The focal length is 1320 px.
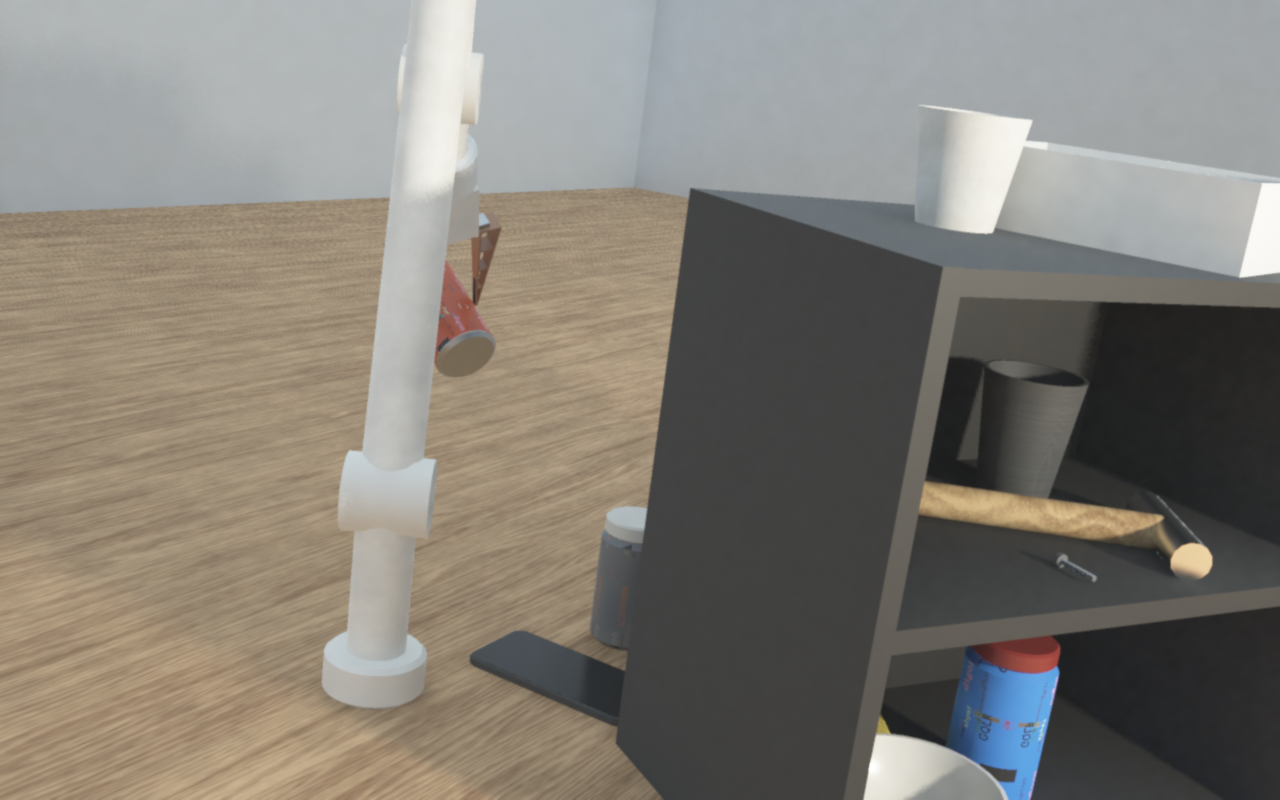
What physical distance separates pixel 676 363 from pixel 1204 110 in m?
3.51

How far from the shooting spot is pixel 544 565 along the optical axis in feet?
4.41

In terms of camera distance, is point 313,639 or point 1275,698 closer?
point 1275,698

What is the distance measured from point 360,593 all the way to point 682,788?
0.947ft

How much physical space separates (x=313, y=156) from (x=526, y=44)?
3.189ft

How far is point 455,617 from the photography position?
47.27 inches

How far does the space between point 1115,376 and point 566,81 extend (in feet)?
11.73

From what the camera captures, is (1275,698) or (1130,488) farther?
(1130,488)

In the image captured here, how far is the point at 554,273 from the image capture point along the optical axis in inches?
117.61

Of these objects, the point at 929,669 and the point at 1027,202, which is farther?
the point at 929,669

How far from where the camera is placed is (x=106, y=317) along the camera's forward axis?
209.4cm

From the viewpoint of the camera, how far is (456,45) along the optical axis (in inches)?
39.40

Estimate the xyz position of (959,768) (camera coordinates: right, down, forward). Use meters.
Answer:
(0.228, 0.263, 0.942)

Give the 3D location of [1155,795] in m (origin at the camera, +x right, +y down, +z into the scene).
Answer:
(0.398, 0.305, 1.018)

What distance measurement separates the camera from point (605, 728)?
1041 mm

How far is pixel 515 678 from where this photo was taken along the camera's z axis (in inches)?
42.90

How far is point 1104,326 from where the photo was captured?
1.13m

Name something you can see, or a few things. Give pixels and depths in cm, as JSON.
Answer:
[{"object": "jar", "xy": [1005, 709], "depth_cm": 94.1}, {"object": "bolt", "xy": [1063, 561], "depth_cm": 87.2}]
